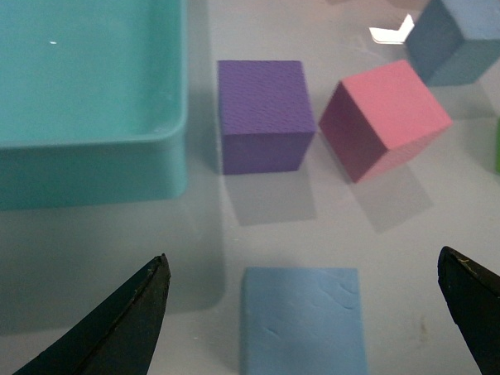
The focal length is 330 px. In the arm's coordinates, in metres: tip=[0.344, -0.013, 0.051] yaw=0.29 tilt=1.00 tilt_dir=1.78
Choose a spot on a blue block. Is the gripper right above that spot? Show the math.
Blue block: pixel (464, 31)
Where the gripper would land: (258, 289)
Gap right in the image ≈ 0.165 m
Gap up in the image ≈ 0.210 m
Image right, in the arm's axes = (cos(yaw), sin(yaw)) = (cos(0.29), sin(0.29)) = (0.958, 0.286)
Image up, in the arm's axes = (-sin(yaw), cos(yaw)) = (-0.286, 0.958)
Move = gap right · image right + gap up · image up = 0.165 · (0.958, 0.286) + 0.210 · (-0.286, 0.958) = (0.098, 0.248) m
Target = tip + move = (0.344, -0.013) + (0.098, 0.248) = (0.442, 0.235) m
Distance to move = √(0.098² + 0.248²) = 0.267 m
Lined up (within 0.02 m)? 0.267 ≥ 0.02, so no
